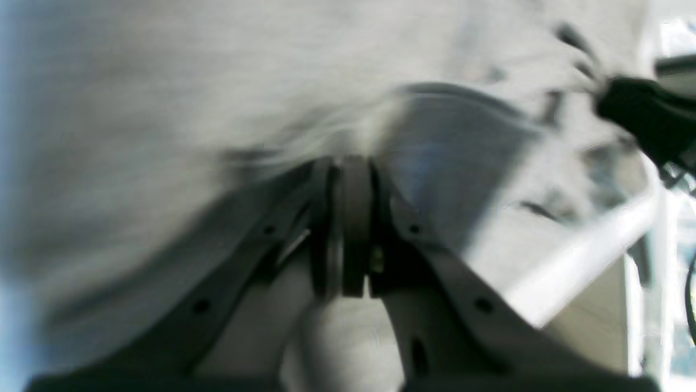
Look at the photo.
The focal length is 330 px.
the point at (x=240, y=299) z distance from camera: 6.4 cm
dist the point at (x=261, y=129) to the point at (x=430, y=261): 8.0 cm
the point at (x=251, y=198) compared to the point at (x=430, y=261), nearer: the point at (x=430, y=261)
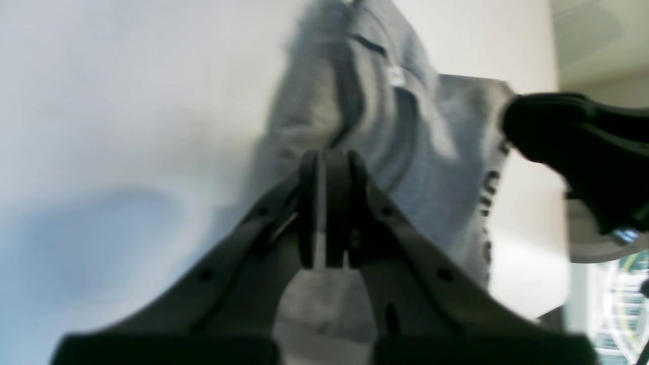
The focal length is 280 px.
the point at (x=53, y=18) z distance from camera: 12.5 cm
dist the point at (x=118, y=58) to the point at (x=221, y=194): 8.5 cm
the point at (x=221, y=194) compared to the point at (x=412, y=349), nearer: the point at (x=412, y=349)
